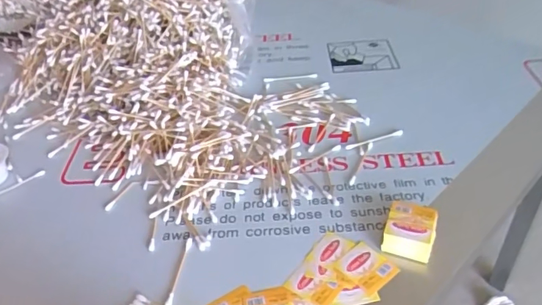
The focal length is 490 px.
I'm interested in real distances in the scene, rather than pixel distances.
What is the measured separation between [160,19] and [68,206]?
26.1 cm

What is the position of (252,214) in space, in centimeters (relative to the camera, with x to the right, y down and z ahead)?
(-1.8, 6.1, 48.3)

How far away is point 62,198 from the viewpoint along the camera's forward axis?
0.520 m

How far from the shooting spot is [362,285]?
40.7cm

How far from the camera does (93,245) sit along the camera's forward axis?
0.466 m

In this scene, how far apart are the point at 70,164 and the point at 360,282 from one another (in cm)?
35.1

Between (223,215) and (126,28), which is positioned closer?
(223,215)

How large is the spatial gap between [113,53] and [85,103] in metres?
0.074

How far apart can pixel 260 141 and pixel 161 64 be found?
0.511 feet

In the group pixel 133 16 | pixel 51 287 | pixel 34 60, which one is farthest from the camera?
pixel 34 60

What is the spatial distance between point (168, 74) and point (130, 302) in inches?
10.66

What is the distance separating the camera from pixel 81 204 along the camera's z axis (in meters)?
0.507

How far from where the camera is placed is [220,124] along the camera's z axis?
56.3cm

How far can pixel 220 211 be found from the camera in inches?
19.09

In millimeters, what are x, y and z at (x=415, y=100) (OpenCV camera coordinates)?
(211, -76, 708)

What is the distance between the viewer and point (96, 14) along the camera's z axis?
619 mm

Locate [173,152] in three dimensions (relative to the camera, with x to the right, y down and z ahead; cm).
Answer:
(-10.1, 0.0, 50.8)

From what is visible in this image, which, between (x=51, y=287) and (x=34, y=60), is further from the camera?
(x=34, y=60)

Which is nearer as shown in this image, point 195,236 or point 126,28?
point 195,236

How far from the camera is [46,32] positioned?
2.074 feet

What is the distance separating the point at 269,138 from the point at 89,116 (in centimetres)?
22.3

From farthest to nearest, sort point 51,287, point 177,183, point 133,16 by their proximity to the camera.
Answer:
point 133,16 > point 177,183 > point 51,287

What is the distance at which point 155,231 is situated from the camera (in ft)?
1.538
